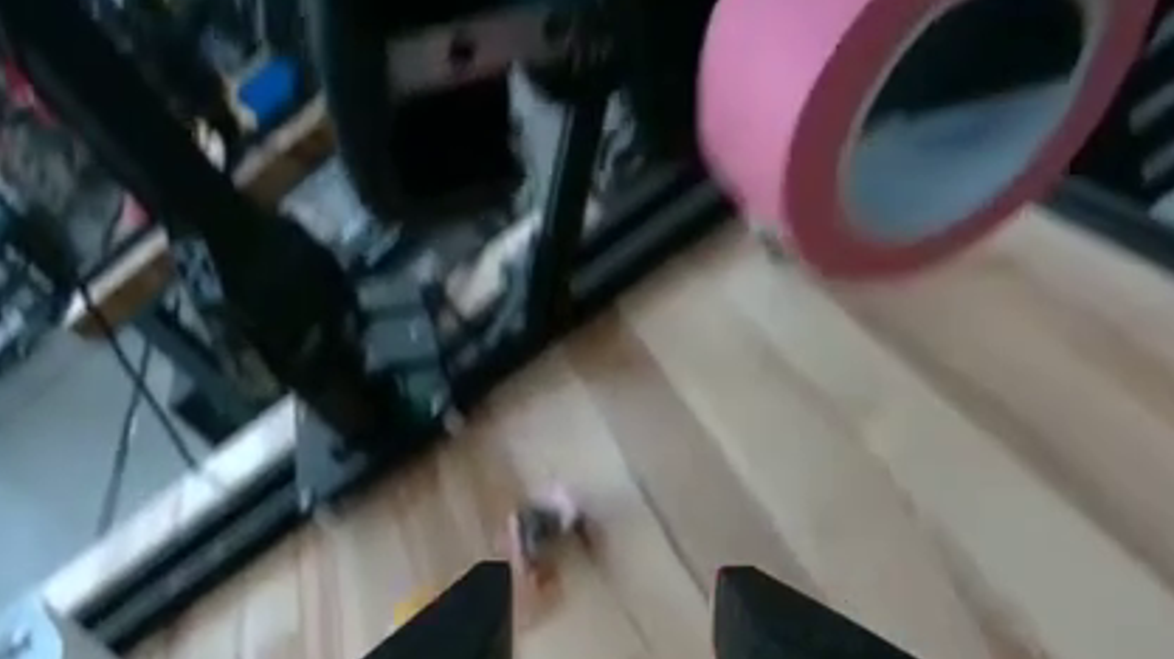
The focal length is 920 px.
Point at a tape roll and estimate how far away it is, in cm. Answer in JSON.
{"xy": [857, 21], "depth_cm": 11.1}
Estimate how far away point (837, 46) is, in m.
0.112
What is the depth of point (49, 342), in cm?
515.4
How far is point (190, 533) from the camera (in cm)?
67.2
